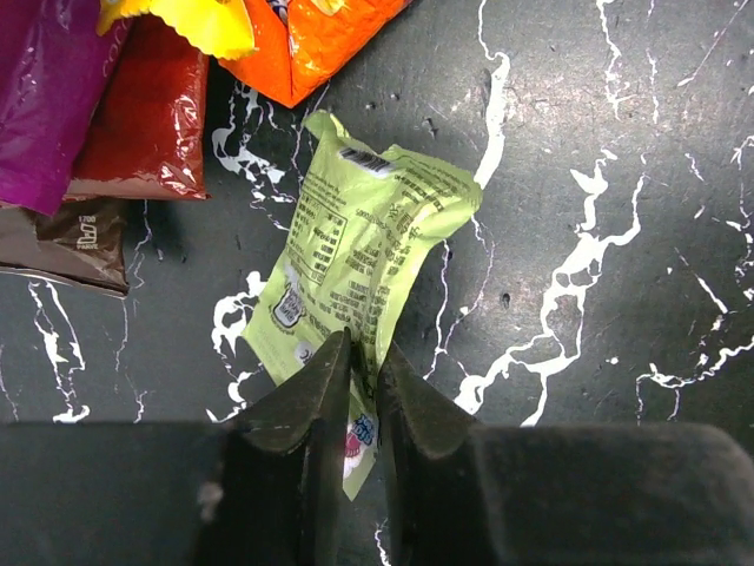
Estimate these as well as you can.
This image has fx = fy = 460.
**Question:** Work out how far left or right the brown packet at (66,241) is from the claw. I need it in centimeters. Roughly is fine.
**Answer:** 10 centimeters left

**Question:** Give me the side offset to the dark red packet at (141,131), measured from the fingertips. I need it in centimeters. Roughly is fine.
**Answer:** 6 centimeters left

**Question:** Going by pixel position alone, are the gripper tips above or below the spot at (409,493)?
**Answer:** above

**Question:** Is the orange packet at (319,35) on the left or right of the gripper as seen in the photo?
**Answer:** left

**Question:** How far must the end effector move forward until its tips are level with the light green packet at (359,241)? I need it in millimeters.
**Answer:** 18 millimeters

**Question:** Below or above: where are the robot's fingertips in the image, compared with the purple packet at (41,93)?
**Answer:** below

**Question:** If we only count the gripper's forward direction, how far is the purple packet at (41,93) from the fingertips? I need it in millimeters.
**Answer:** 25 millimeters

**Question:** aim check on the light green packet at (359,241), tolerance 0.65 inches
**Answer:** no

